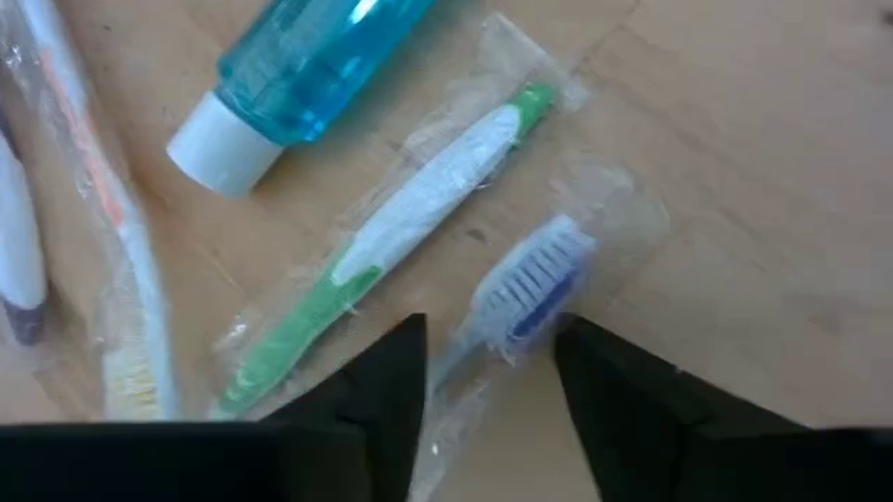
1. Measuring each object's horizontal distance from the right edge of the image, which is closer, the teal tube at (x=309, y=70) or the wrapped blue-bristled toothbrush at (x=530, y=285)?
the wrapped blue-bristled toothbrush
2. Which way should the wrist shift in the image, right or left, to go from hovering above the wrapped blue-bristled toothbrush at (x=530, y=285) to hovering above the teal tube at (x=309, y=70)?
left
